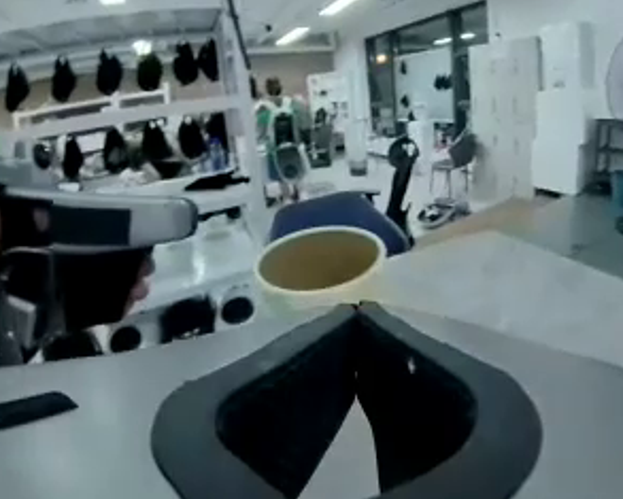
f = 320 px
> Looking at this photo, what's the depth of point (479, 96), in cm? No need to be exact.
306 cm.
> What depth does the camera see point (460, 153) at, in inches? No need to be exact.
131 in.
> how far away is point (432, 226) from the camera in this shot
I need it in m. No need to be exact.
2.99 m.
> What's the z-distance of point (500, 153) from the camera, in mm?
3097 mm.
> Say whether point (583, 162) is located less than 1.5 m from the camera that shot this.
No.
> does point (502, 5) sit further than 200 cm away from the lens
Yes.
